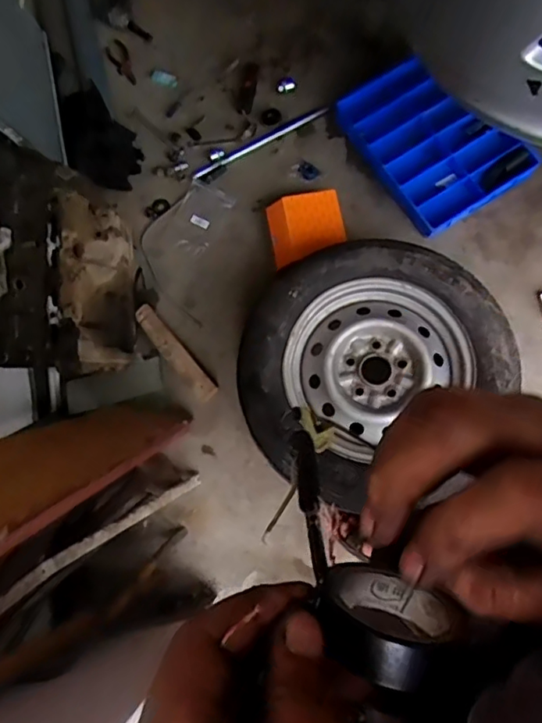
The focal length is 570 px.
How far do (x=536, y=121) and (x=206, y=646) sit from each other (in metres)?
0.946

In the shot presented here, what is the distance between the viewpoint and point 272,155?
148.5cm

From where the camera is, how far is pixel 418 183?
1.472m

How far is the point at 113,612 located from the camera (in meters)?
1.003

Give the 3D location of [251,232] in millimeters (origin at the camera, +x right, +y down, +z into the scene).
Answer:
(-49, -332, 1456)

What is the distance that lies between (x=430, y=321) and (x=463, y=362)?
113 mm

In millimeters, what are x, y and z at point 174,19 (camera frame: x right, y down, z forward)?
(-267, -946, 1565)

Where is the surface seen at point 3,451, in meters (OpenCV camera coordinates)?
(-0.397, 0.134, 0.842)

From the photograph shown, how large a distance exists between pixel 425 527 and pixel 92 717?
3.173 ft

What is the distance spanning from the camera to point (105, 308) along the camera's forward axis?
1235mm

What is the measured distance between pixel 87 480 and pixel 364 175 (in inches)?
41.91

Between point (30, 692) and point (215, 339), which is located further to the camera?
point (215, 339)

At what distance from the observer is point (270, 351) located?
3.904ft

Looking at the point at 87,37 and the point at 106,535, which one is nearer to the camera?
the point at 106,535

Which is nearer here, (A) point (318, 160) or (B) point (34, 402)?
(B) point (34, 402)

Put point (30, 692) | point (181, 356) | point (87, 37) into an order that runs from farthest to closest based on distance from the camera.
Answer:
point (87, 37)
point (181, 356)
point (30, 692)

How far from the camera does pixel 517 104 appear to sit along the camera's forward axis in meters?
0.869

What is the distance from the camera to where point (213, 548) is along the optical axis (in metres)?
1.325

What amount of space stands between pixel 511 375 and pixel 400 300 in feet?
0.903

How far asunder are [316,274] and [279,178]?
0.437 meters

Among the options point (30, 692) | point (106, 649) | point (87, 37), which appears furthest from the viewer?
point (87, 37)

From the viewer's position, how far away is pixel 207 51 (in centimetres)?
158.7

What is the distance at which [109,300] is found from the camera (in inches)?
48.94
